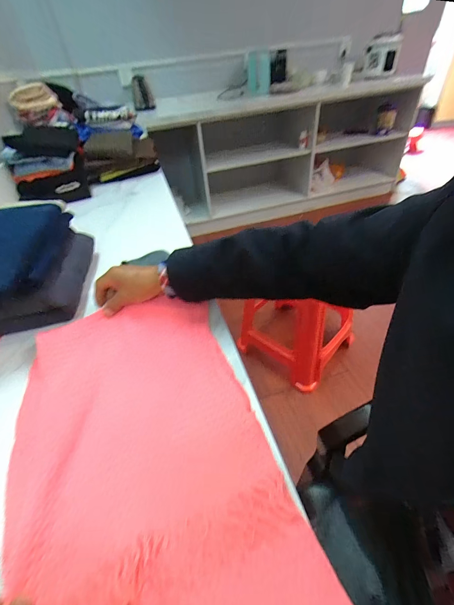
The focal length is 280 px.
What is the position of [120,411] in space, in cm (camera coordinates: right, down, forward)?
(-13.7, 14.0, 36.1)

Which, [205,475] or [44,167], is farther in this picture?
[44,167]

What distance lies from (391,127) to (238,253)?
1.498m

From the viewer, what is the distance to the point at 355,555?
0.376 m

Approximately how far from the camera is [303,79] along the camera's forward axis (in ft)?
4.059

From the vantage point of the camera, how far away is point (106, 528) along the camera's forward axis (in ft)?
0.878

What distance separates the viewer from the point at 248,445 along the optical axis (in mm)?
310

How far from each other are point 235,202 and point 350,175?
74.8 centimetres

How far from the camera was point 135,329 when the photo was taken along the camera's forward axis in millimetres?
461

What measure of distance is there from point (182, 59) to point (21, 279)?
1.115 metres

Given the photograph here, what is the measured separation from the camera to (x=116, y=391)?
0.383 meters

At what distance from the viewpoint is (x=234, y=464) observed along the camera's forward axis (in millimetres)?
300

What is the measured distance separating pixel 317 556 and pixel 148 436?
0.674 ft

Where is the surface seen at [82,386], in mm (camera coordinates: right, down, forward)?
(-203, 118, 393)

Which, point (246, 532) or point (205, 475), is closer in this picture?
point (246, 532)

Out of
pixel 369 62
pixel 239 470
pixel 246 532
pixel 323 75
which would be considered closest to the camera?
pixel 246 532

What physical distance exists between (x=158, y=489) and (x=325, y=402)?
944 millimetres

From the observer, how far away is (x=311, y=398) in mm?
1113

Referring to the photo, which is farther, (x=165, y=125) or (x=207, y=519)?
(x=165, y=125)

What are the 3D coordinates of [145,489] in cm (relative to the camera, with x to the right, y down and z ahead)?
(-8.5, 19.5, 29.1)

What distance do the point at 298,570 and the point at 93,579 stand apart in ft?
0.583

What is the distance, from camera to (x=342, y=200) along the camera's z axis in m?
1.886

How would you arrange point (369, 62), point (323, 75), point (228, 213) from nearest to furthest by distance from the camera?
point (369, 62) → point (323, 75) → point (228, 213)
